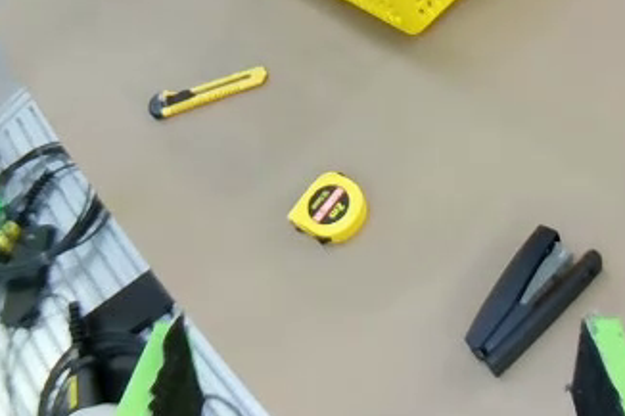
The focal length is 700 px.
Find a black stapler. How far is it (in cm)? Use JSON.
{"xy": [545, 275], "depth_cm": 51.3}
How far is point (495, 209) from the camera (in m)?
0.584
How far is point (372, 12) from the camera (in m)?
0.726
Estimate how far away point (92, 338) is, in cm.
75.8
